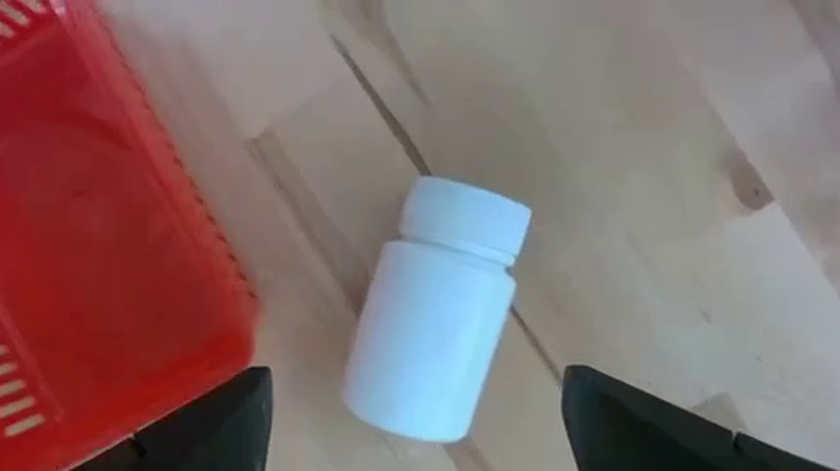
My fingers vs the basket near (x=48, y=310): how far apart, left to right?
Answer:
Left: 13.2 centimeters
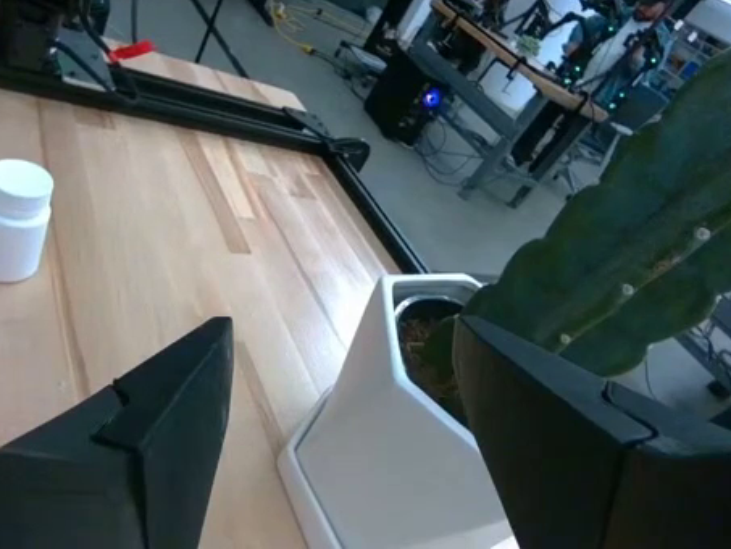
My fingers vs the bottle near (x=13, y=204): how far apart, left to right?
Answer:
Left: 17.9 centimeters
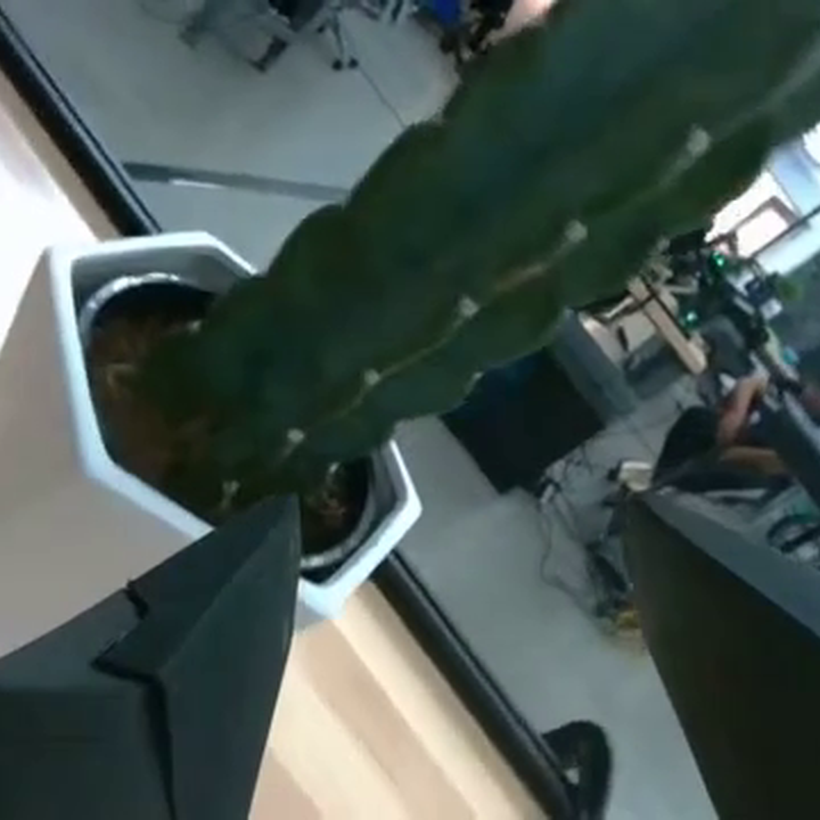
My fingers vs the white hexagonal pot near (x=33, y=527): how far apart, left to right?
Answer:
Left: 11.0 centimeters
